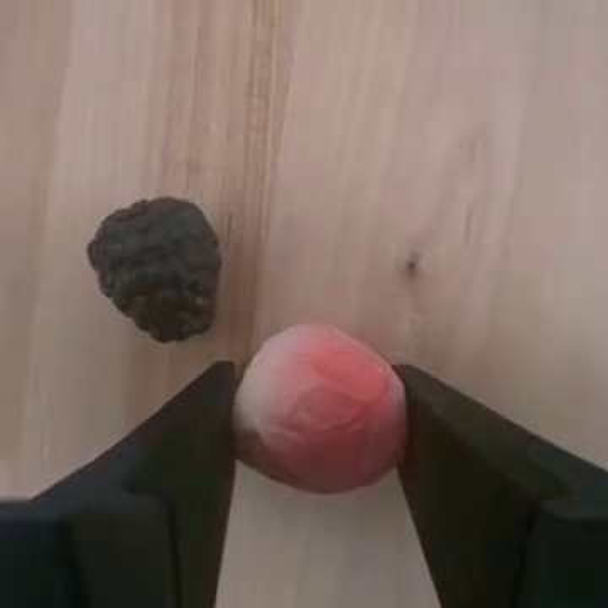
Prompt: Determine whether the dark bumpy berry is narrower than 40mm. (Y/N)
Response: Y

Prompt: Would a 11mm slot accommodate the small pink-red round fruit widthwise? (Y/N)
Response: N

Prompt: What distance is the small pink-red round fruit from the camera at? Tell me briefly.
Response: The small pink-red round fruit lies at roughly 84mm from the camera.

